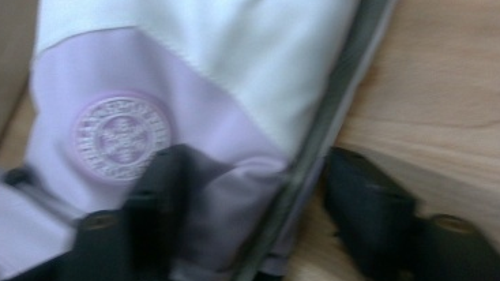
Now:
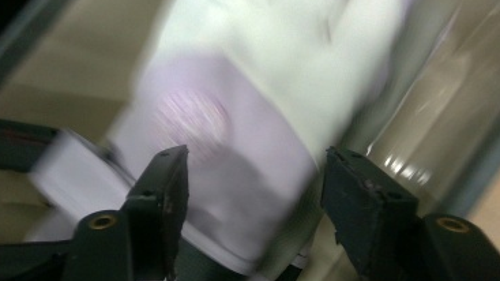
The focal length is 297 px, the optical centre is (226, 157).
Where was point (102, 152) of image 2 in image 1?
moved
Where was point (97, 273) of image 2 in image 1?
on the gripper
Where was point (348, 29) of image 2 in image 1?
out of view
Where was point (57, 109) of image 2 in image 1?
out of view
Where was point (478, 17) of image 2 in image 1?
out of view
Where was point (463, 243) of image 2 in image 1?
on the gripper
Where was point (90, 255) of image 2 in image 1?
on the gripper
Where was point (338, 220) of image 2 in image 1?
on the gripper
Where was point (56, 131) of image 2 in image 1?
moved
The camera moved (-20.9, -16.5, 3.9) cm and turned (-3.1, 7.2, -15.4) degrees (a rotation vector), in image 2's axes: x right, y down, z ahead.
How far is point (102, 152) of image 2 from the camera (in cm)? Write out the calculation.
Same point in image 1: it moved, so can't triangulate
Estimated depth ≈ 13.1 cm
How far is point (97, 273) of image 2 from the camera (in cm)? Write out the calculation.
Same point in image 1: it moves with the camera, so can't triangulate
Estimated depth ≈ 5.5 cm
